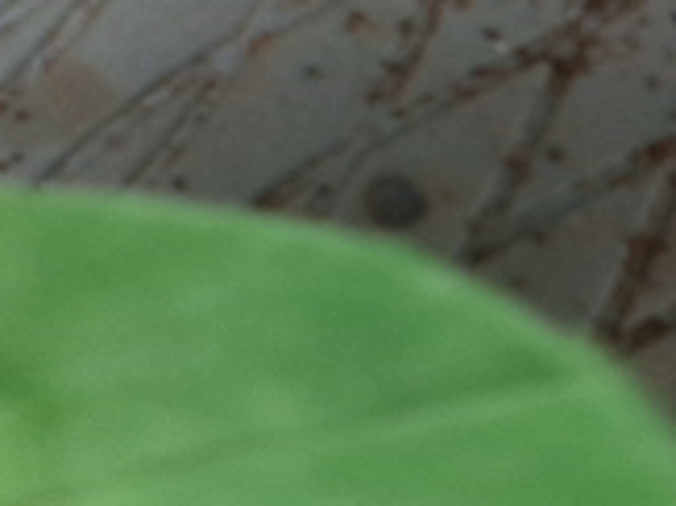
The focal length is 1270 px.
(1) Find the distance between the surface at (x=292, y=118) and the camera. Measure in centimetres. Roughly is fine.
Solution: Maybe 8 cm.
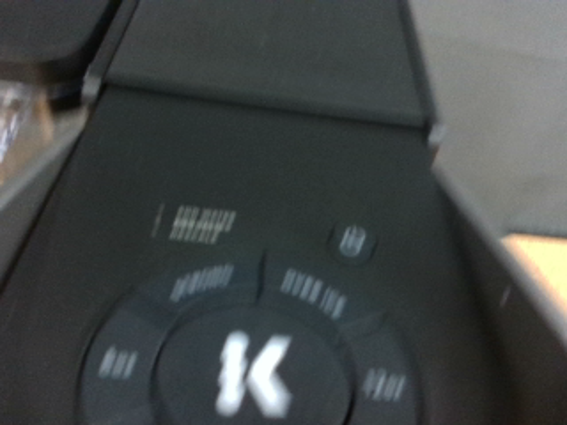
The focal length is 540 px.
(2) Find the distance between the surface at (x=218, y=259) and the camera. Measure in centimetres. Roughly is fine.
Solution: Maybe 13 cm.
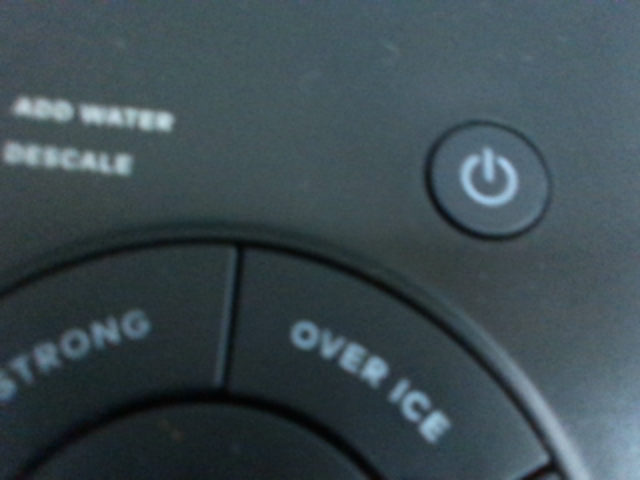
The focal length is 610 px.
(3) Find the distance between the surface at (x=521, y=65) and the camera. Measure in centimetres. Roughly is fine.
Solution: Maybe 6 cm.
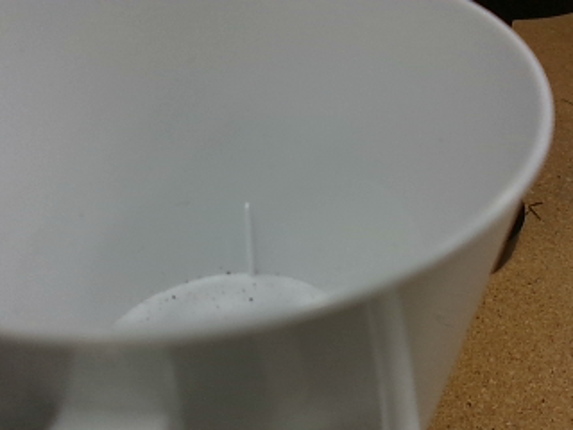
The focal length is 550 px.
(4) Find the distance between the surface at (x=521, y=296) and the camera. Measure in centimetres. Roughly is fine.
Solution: Maybe 39 cm.
